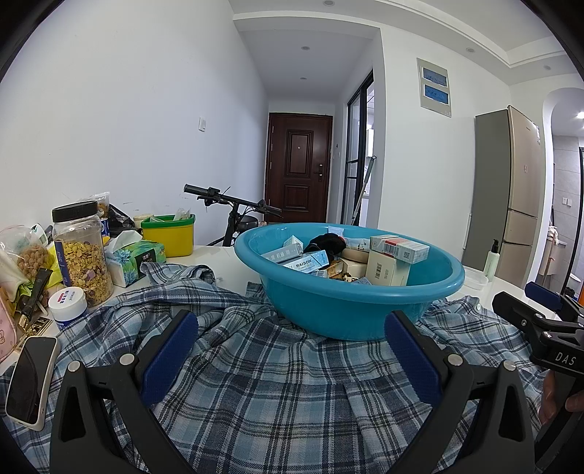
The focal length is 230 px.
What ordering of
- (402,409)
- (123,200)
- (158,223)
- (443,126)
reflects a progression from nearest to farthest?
1. (402,409)
2. (158,223)
3. (123,200)
4. (443,126)

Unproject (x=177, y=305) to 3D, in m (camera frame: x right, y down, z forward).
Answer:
(-0.151, 0.078, 0.264)

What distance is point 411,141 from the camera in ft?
4.585

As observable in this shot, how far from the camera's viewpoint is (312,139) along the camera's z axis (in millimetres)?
3866

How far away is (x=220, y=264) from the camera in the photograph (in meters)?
0.480

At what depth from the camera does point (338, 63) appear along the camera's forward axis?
2.049 metres

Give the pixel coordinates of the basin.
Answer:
(350,303)

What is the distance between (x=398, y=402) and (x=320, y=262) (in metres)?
0.214

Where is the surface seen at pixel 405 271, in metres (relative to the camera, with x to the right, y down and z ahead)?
(0.191, 0.042, 0.342)

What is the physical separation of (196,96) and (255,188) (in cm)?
223.2

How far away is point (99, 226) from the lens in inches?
10.57

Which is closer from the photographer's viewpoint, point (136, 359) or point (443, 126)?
point (136, 359)

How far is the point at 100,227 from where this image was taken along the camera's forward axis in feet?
0.897

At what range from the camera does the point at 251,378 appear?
0.194 m

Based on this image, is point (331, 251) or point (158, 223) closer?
point (331, 251)

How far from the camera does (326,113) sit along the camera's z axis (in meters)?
3.664

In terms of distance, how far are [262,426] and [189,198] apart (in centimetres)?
131.4

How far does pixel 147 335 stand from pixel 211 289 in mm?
116
